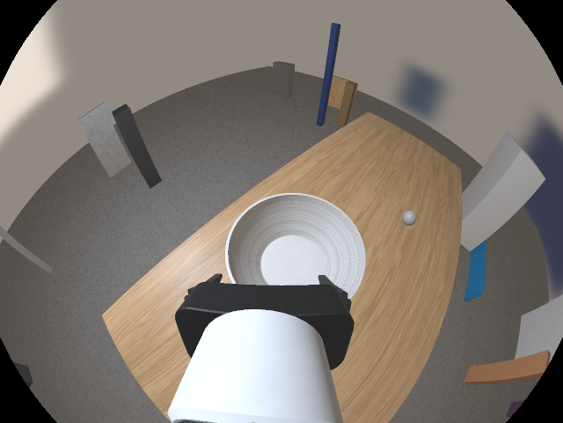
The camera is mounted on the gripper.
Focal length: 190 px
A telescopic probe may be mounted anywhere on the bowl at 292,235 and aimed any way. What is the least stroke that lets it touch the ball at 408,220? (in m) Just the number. 0.198
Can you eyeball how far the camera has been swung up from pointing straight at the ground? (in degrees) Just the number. 36
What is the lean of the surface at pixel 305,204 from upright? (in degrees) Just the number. 27
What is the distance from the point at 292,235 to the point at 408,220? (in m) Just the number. 0.300
